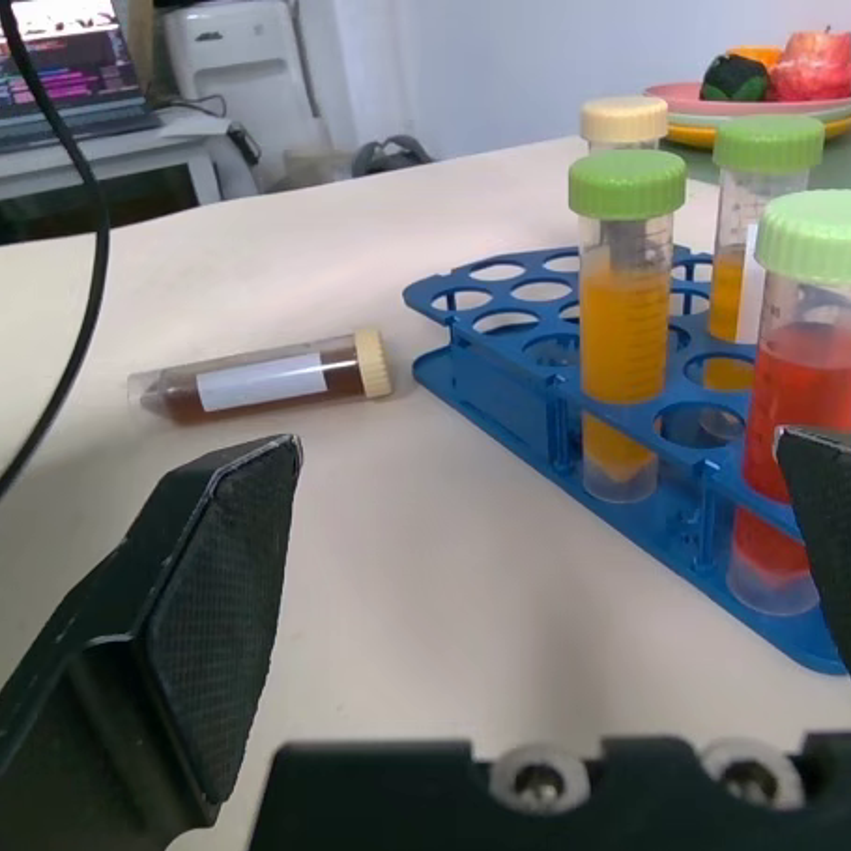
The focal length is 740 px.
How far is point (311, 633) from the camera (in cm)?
22.1
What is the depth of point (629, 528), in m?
0.244
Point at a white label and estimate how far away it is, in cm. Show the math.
Location: (285, 378)
Edge pixels: (198, 394), (321, 371)
Apparent size = sqrt((321 - 198)^2 + (394 - 371)^2) = 125 px
Real size: about 5.4 cm
Depth = focal length * real size / apparent size = 740 * 5.4 / 125 = 32.0 cm
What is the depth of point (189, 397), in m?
0.324
